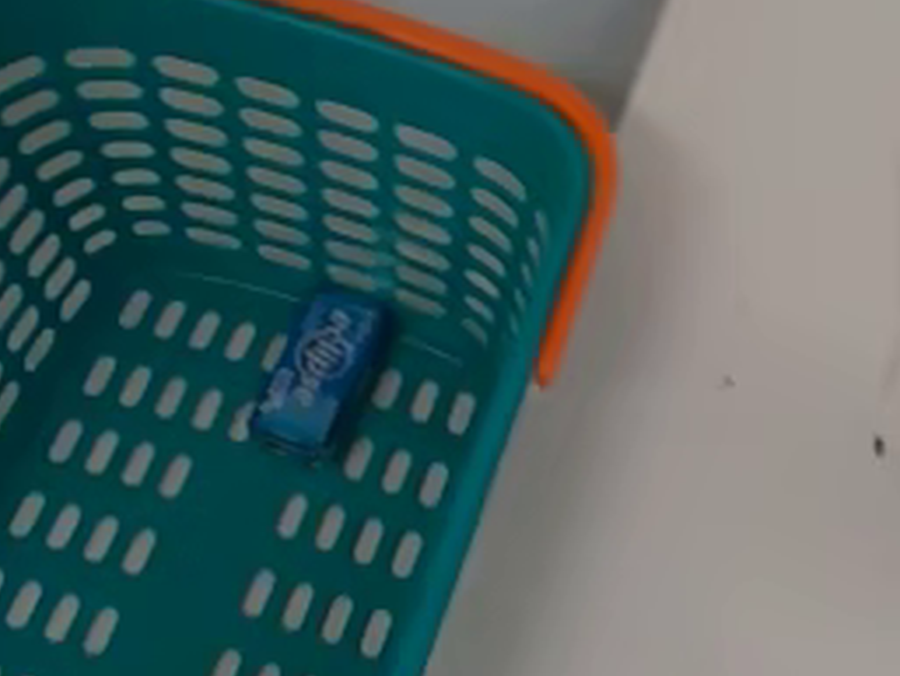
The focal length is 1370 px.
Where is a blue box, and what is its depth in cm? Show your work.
Position in the image: (327, 373)
Edge pixels: (287, 448), (359, 296)
Size in pixels = √((359 − 287)² + (448 − 296)²) = 168 px
Physical size ≈ 8.0 cm
Distance = focal length × physical size ÷ size in pixels = 1370 × 8.0 ÷ 168 = 65.2 cm
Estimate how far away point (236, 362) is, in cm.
64.4
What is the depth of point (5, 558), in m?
0.594
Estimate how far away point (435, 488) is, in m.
0.622
